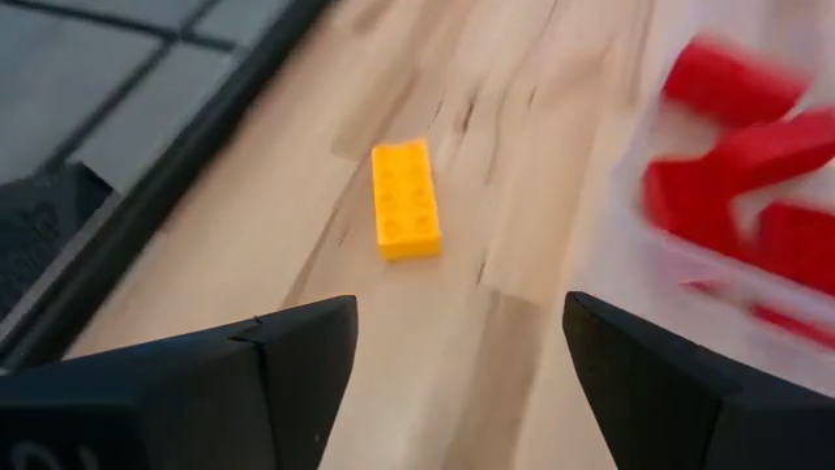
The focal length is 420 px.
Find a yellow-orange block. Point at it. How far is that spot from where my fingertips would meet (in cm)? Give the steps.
Where the fingertips would meet: pixel (461, 313), depth ≈ 11.0 cm
Yellow-orange block: pixel (405, 189), depth ≈ 22.6 cm
Forward = object depth - fingertip depth = 22.6 - 11.0 = 11.6 cm
Right of the fingertips ≈ -1.9 cm
Down from the fingertips ≈ -4.5 cm
Distance = sqrt(forward^2 + right^2 + down^2) = sqrt(11.6^2 + (-1.9)^2 + (-4.5)^2) = 12.6 cm
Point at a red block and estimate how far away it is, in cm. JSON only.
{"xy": [737, 89], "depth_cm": 23.6}
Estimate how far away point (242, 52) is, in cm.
30.2
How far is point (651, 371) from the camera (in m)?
0.072
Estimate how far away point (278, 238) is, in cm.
24.1
